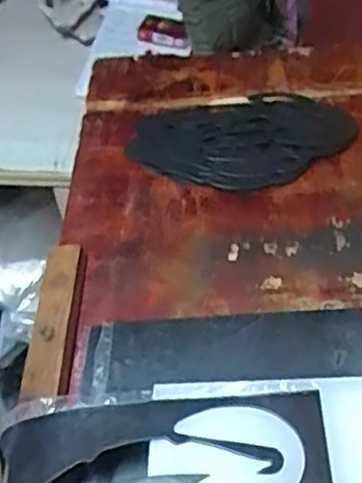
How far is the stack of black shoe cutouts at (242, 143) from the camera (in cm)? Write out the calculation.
Edge pixels: (130, 158), (354, 118)
Real size: about 27.0 cm
Size in the image = sqrt((354 - 130)^2 + (158 - 118)^2) = 228 px
Focal length: about 680 px
Depth = focal length * real size / size in the image = 680 * 27.0 / 228 = 80.5 cm
